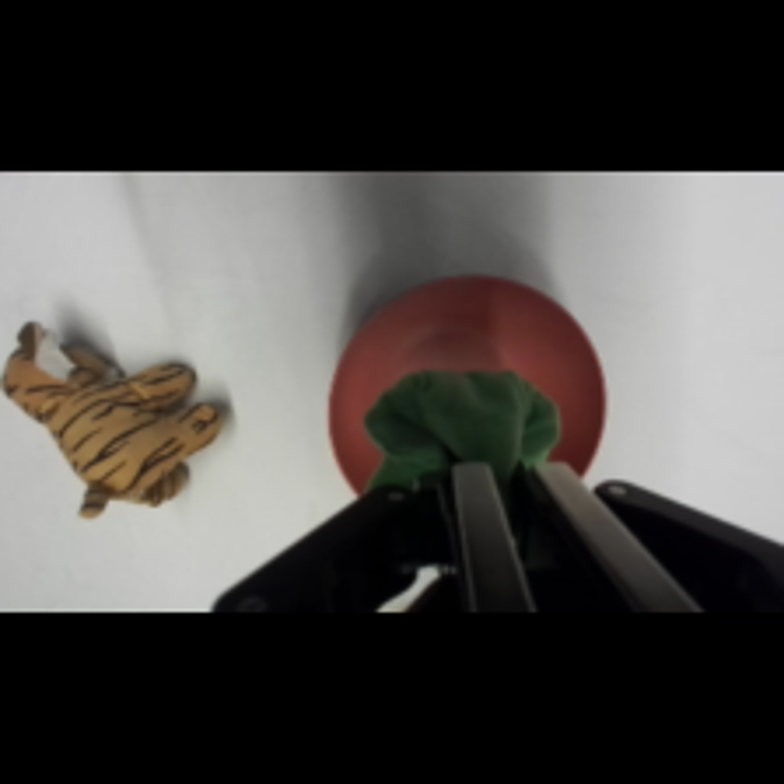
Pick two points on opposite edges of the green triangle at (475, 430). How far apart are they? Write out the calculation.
Physical span: about 6.8 cm
Edge pixels: (365, 430), (558, 430)
Apparent span = 558 - 365 = 193 px
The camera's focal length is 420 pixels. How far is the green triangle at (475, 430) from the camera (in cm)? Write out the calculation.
Distance from the camera = focal length * physical span / apparent span = 420 * 6.8 / 193 = 14.8 cm
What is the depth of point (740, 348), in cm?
31.5
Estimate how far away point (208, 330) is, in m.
0.312
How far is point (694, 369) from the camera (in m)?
0.319
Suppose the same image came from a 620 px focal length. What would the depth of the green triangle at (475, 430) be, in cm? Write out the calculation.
Distance from the camera = focal length * physical span / apparent span = 620 * 6.8 / 193 = 21.8 cm
